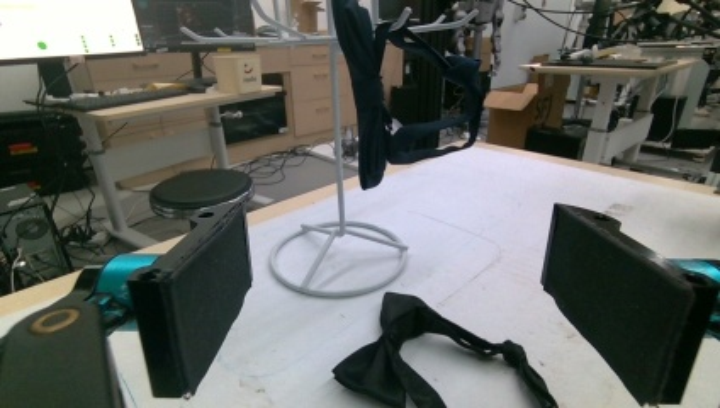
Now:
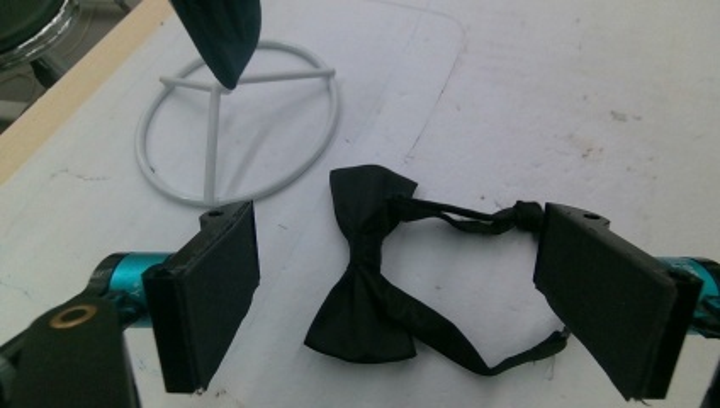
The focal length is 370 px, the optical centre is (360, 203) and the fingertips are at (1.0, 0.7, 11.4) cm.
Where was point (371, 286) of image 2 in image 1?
[388, 353]
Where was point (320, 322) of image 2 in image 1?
[346, 363]
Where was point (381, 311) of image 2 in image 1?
[389, 369]
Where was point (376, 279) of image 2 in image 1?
[393, 351]
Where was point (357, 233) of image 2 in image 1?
[390, 322]
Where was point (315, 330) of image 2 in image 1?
[340, 366]
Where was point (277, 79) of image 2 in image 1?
[372, 239]
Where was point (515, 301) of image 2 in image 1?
[492, 405]
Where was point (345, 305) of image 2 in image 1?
[367, 358]
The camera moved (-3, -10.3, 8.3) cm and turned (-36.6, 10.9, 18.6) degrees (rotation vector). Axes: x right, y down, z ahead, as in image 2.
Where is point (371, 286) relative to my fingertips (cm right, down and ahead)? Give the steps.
In image 1: (388, 353)
Lens distortion: small
With the camera's turn undone = (388, 353) rotated by (36.6, -10.9, -18.6) degrees = (323, 106)
Disparity in y = 106 − 286 = -180 px
Pixels from centre = 106 − 203 = -97 px
Depth = (focal length × move down − pixels from centre × move ahead) ÷ disparity = (370 × (-10.3) − (-97) × 8.3) ÷ (-180) = (-3811 − (-805.1)) ÷ (-180) = -3005.9 ÷ (-180) = 16.7 cm
Right of the camera = (x − centre x) × depth ÷ focal length = (371 − 360) × 16.7 ÷ 370 = 0.5 cm
Down from the camera = (y − centre y) × depth ÷ focal length = (286 − 203) × 16.7 ÷ 370 = 3.7 cm
Offset = (right, down, depth) − fingertips = (0.5, 3.7, 16.7) − (1.0, 0.7, 11.4) = (-0.5, 3.0, 5.3) cm
Between the fingers? no
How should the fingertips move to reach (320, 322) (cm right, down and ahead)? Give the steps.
In image 1: (346, 363)
Lens distortion: small
With the camera's turn undone = (346, 363) rotated by (36.6, -10.9, -18.6) degrees = (288, 128)
Disparity in y = 128 − 322 = -194 px
Pixels from centre = 128 − 203 = -75 px
Depth = (focal length × move down − pixels from centre × move ahead) ÷ disparity = (370 × (-10.3) − (-75) × 8.3) ÷ (-194) = (-3811 − (-622.5)) ÷ (-194) = -3188.5 ÷ (-194) = 16.4 cm
Right of the camera = (x − centre x) × depth ÷ focal length = (320 − 360) × 16.4 ÷ 370 = -1.8 cm
Down from the camera = (y − centre y) × depth ÷ focal length = (322 − 203) × 16.4 ÷ 370 = 5.3 cm
Offset = (right, down, depth) − fingertips = (-1.8, 5.3, 16.4) − (1.0, 0.7, 11.4) = (-2.8, 4.6, 5.0) cm
Between the fingers? no
